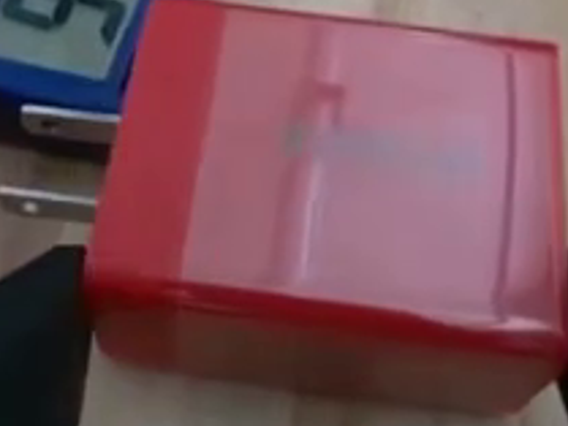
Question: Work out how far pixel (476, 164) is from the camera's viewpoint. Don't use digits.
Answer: one hundred three millimetres

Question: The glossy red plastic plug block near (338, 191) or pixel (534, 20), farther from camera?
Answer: pixel (534, 20)

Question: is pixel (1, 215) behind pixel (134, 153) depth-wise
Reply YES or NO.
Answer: YES

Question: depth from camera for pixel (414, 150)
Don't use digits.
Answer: one hundred four millimetres

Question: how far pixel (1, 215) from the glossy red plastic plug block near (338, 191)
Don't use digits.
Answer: fifty-seven millimetres

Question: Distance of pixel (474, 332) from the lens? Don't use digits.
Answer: ninety-five millimetres

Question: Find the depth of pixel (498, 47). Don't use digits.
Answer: one hundred eleven millimetres

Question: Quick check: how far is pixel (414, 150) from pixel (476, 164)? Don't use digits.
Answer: seven millimetres

